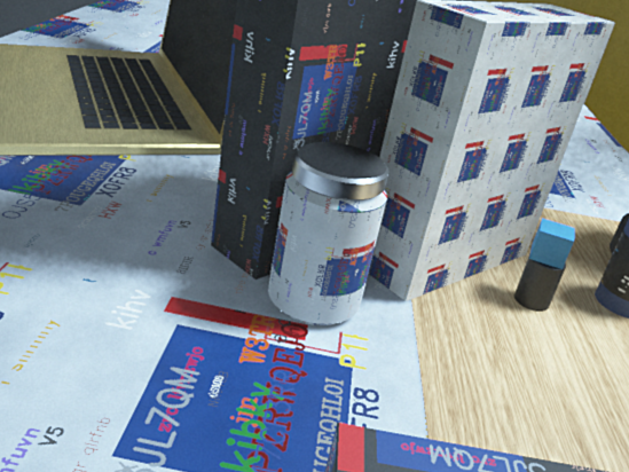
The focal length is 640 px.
What depth would a depth sensor at the camera report for the jar at (x=327, y=231)? Answer: 40.8 centimeters.
In terms of depth, which comes first from the camera: the laptop at (x=123, y=84) or the point at (x=345, y=301)? Answer: The point at (x=345, y=301).
Say the depth of the point at (x=107, y=455). Answer: 32.6 centimeters.
